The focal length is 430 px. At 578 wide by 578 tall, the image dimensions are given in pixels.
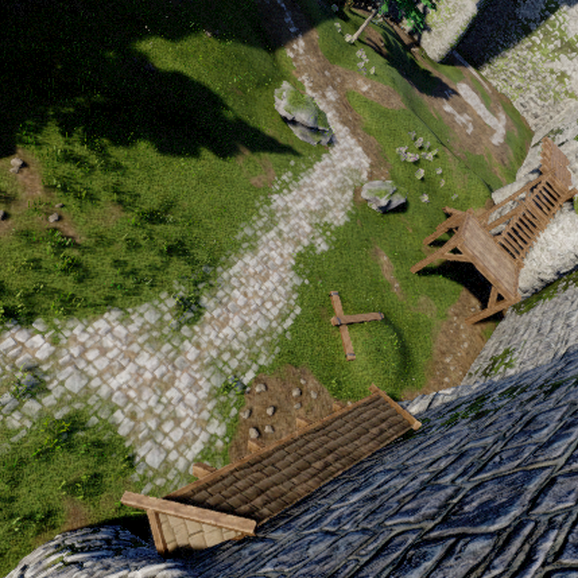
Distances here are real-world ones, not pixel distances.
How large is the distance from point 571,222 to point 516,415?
19779mm

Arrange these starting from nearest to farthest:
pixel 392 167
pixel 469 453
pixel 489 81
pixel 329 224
pixel 469 453 → pixel 329 224 → pixel 392 167 → pixel 489 81

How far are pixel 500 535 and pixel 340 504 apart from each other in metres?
3.17

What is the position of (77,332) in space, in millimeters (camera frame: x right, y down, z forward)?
(-5621, 1086, 11834)

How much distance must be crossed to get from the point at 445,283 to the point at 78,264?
58.2 feet

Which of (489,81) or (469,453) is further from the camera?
(489,81)

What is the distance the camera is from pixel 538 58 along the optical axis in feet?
149

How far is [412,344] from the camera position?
1957 centimetres

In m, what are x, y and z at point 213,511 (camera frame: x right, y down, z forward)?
(-1.08, 3.17, 6.58)

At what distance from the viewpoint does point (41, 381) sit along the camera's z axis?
1088 cm

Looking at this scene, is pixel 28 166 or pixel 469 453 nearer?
pixel 469 453

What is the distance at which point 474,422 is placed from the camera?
711 cm

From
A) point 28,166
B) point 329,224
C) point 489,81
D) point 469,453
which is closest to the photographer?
point 469,453

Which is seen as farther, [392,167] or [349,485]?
[392,167]

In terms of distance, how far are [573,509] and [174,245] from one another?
13.5 meters

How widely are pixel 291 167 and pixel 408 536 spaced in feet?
61.2

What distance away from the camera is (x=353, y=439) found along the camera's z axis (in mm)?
8615

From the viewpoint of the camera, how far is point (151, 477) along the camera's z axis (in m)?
11.4

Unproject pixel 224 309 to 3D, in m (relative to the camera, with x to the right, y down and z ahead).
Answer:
(-2.17, 0.61, 14.78)

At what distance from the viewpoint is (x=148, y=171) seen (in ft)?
51.0

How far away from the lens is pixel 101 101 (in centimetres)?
1553

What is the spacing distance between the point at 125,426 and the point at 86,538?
2826 millimetres

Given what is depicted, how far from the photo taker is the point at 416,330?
20.2 meters
